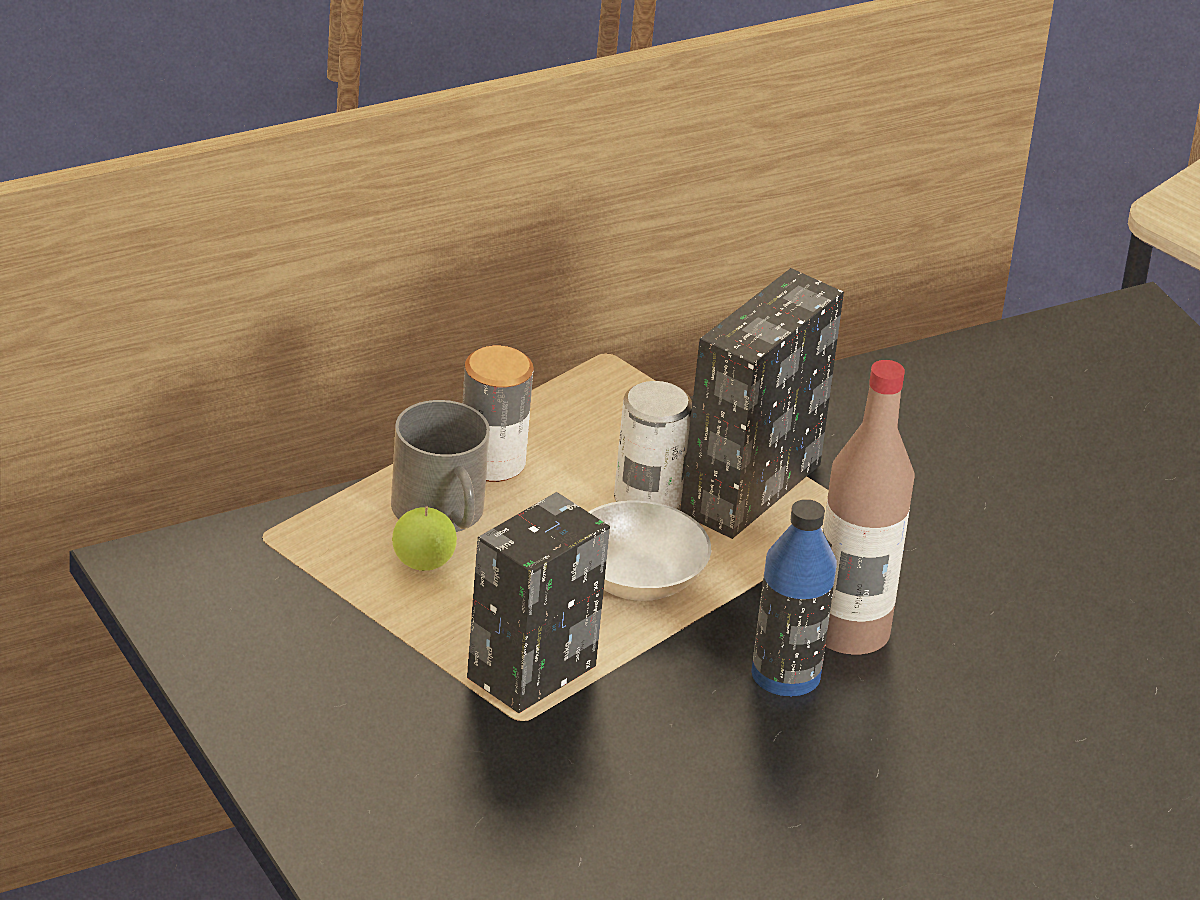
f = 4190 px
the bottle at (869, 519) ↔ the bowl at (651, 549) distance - 0.27 m
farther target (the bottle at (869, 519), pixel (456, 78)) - Pixel (456, 78)
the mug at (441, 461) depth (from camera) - 3.96 m
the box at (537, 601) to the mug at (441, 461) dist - 0.27 m
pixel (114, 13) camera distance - 6.03 m
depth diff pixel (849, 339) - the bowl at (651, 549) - 0.68 m
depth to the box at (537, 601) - 3.74 m
